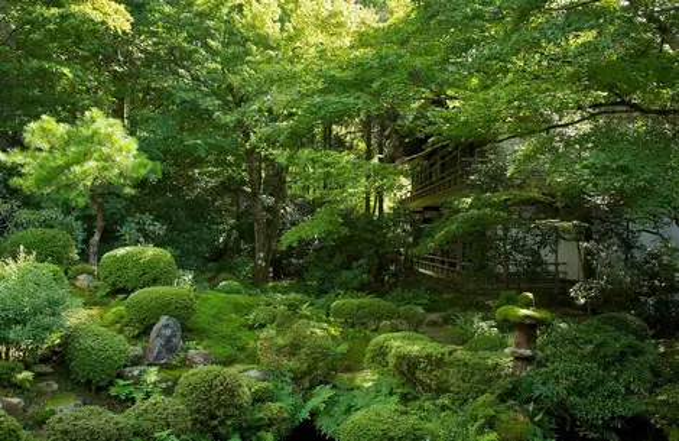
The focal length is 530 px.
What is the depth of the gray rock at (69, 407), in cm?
704.1
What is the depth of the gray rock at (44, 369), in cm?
768.8
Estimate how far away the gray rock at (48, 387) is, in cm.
745.3
